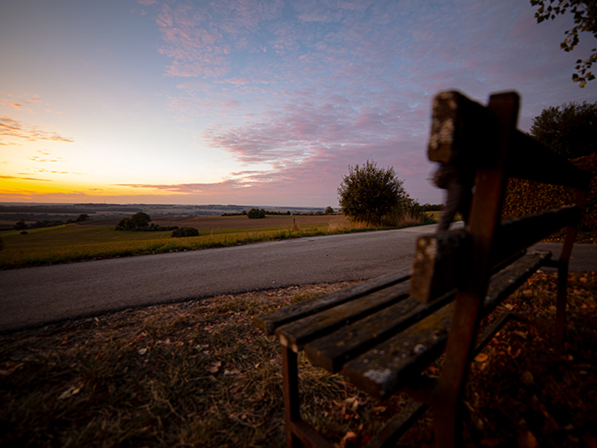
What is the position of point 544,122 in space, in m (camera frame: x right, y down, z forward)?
(15.45, -6.30, 14.60)

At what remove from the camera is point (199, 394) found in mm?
2061

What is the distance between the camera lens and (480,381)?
6.43 ft

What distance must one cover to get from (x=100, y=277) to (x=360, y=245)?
6709 mm

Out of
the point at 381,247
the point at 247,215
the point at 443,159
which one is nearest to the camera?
the point at 443,159

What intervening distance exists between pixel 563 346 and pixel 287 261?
15.8ft

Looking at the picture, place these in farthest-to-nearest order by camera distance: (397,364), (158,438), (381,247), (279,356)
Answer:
(381,247) > (279,356) > (158,438) > (397,364)

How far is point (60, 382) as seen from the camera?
216cm

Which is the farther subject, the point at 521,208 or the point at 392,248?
the point at 521,208

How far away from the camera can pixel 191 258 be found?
6.71 meters

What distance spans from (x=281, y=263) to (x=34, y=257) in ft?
20.4

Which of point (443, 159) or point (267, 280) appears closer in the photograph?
point (443, 159)

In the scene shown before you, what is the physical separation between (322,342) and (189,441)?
128 cm

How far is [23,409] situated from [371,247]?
7.29 metres

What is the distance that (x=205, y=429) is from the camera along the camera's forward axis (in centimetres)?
173

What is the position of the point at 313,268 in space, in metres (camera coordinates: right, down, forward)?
(0.35, 0.98, 5.44)

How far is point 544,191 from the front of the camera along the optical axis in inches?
315

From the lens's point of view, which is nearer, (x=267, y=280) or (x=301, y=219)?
(x=267, y=280)

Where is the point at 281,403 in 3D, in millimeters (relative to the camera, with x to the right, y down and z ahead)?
(-129, 1430, 1968)

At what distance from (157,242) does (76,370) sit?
781 cm

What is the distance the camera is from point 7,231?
76.1ft

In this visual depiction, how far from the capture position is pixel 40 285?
4628 mm

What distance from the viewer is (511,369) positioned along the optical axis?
2020mm
